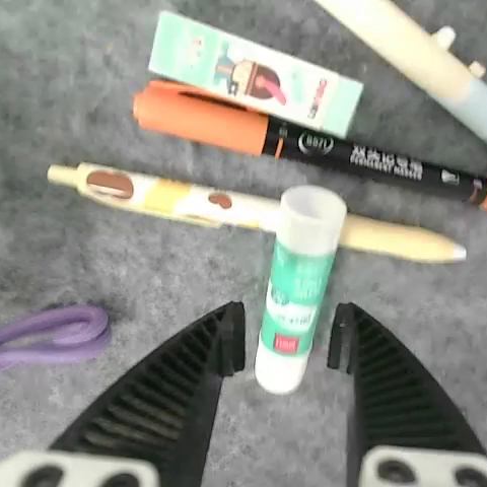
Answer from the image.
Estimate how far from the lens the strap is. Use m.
Approx. 0.170 meters.
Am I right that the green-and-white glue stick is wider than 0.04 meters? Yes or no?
No.
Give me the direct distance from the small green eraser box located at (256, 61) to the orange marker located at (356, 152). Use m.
Approx. 0.043 meters.
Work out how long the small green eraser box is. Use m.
Approx. 0.061 meters.
